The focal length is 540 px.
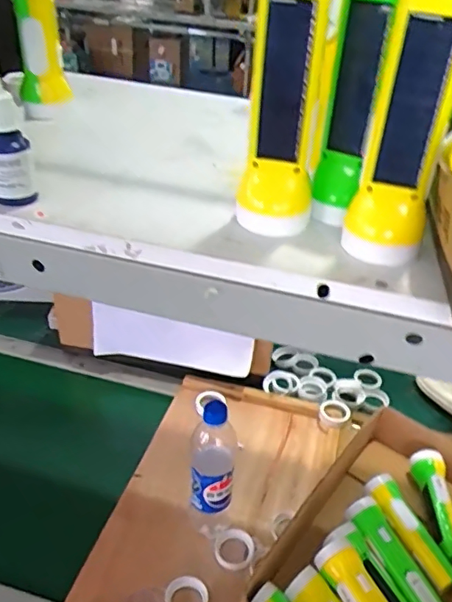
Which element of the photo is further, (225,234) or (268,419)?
(268,419)

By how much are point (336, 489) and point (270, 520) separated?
0.379 ft

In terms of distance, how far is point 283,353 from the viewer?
1108 mm

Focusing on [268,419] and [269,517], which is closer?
[269,517]

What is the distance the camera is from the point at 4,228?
0.385 meters

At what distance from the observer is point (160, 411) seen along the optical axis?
1021 mm

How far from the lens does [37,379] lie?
41.45 inches

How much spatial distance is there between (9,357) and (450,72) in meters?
0.966

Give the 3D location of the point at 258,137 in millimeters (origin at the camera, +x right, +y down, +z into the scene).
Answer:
(21, -106, 358)

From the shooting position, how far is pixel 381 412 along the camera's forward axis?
89.3 centimetres

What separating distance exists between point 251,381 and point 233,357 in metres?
0.068

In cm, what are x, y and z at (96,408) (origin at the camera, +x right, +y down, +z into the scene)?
(-24.8, 20.7, 104.4)

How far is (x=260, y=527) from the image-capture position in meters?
0.791

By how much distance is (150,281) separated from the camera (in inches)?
14.78

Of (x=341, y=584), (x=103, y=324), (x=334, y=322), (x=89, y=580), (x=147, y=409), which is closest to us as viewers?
(x=334, y=322)

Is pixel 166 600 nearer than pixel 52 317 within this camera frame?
Yes

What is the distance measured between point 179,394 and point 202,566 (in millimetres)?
349

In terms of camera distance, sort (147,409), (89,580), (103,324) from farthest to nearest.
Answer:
(147,409) → (103,324) → (89,580)

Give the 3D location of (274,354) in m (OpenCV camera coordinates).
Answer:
(0.102, 0.112, 1.113)

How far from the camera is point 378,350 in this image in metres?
0.349

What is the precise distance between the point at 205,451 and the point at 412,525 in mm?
320

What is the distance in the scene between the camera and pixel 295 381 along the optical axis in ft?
3.406

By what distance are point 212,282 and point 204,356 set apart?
63.6cm
